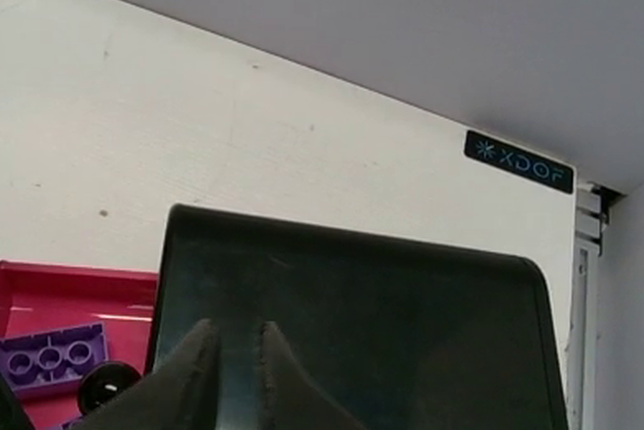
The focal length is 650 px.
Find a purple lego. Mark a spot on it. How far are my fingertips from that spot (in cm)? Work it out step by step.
Where the fingertips would meet: at (236, 337), depth ≈ 14.9 cm
Purple lego: at (42, 363), depth ≈ 35.5 cm
Forward = object depth − fingertip depth = 35.5 − 14.9 = 20.6 cm
Right of the fingertips ≈ -11.6 cm
Down from the fingertips ≈ 3.7 cm
Total distance = √(forward² + right² + down²) = √(20.6² + (-11.6)² + 3.7²) = 23.9 cm
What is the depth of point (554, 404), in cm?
28.8
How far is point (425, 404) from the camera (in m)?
0.277
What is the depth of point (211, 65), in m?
0.583
